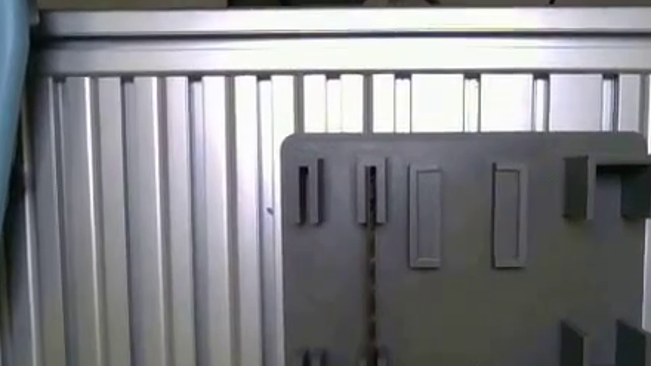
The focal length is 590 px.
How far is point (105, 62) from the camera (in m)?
0.335
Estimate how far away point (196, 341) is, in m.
0.348
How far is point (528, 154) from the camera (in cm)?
32.7
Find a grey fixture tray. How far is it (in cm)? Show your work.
Pixel: (511, 231)
Edges: (284, 315), (639, 315)
Size in pixels = 639 - 284 = 355 px
Physical size: about 20.5 cm
Distance = focal length * physical size / size in pixels = 590 * 20.5 / 355 = 34.1 cm
